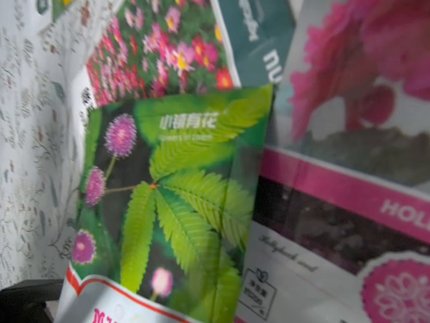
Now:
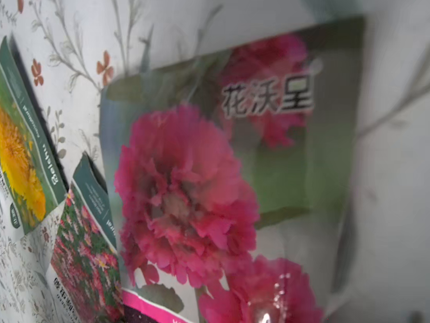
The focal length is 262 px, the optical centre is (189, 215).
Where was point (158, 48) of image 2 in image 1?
out of view
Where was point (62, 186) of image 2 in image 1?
out of view
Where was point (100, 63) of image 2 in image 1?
out of view
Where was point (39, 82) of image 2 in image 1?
out of view
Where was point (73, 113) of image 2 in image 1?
out of view
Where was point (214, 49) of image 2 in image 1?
out of view
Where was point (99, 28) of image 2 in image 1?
out of view
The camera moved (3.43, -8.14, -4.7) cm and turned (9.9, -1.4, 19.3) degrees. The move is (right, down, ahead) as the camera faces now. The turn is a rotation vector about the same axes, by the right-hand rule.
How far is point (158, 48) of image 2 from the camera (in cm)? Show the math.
Match in image 1: out of view, so can't triangulate
Depth by eye: about 10.6 cm
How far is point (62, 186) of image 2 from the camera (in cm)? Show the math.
Match in image 1: out of view, so can't triangulate
Depth by eye: about 18.9 cm
